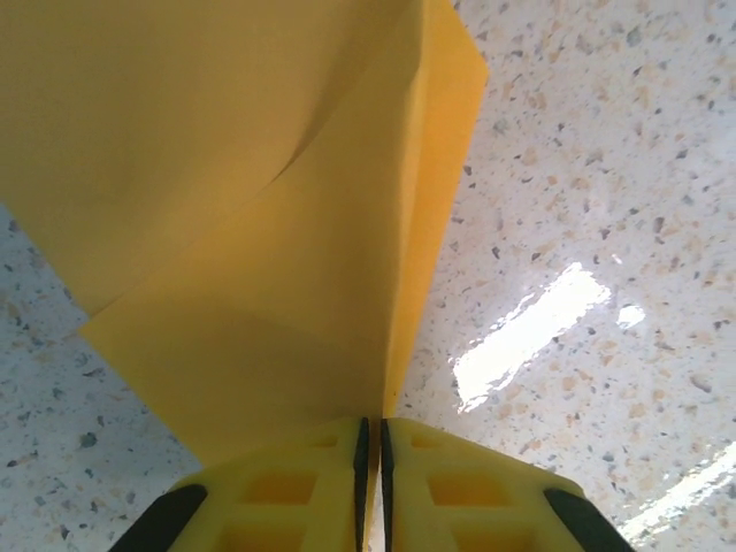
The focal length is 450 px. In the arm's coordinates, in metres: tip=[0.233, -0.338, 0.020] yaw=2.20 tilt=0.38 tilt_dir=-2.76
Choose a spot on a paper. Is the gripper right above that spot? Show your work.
Paper: at (259, 247)
Where the gripper would land: (372, 429)
Error right in the picture: about -0.023 m
Error up in the picture: about 0.040 m
Picture right, in the arm's axes = (cos(yaw), sin(yaw)) = (cos(2.20), sin(2.20)) = (-0.589, 0.808)
Picture up, in the arm's axes = (-sin(yaw), cos(yaw)) = (-0.808, -0.589)
Move = error right * picture right + error up * picture up = -0.023 * (-0.589, 0.808) + 0.040 * (-0.808, -0.589) = (-0.019, -0.042) m
Target = tip + move = (0.233, -0.338) + (-0.019, -0.042) = (0.214, -0.380) m
Distance to move = sqrt((-0.019)^2 + (-0.042)^2) = 0.046 m
Lined up (within 0.02 m)? 0.046 >= 0.02, so no
